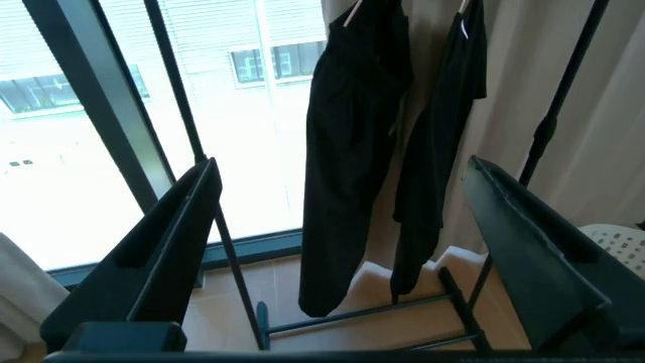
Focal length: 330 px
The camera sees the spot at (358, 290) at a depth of 134.1 centimetres.
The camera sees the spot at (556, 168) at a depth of 100.3 centimetres.
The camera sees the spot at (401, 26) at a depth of 57.4 centimetres.
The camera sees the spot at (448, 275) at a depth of 134.3 centimetres.
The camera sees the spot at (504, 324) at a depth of 118.9 centimetres.
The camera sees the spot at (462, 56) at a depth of 63.7 centimetres.
